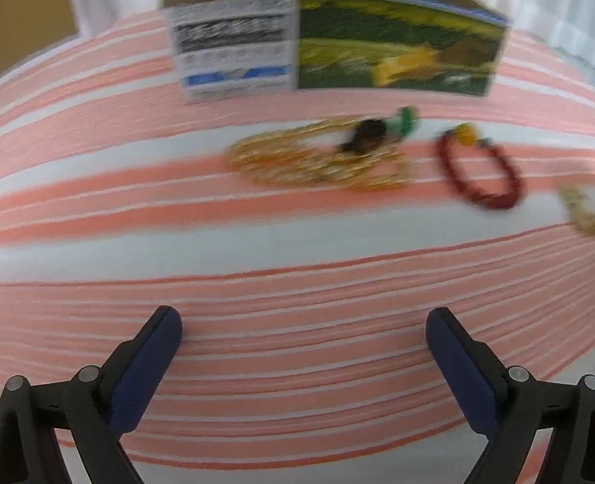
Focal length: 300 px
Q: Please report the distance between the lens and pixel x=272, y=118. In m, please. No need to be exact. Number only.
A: 0.19
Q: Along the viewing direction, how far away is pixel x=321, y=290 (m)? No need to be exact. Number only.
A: 0.13
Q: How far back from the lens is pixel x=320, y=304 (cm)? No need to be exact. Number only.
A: 12
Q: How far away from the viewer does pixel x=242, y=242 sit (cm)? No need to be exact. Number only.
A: 14
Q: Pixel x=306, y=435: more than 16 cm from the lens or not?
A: no
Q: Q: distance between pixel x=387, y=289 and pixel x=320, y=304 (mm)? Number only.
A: 30
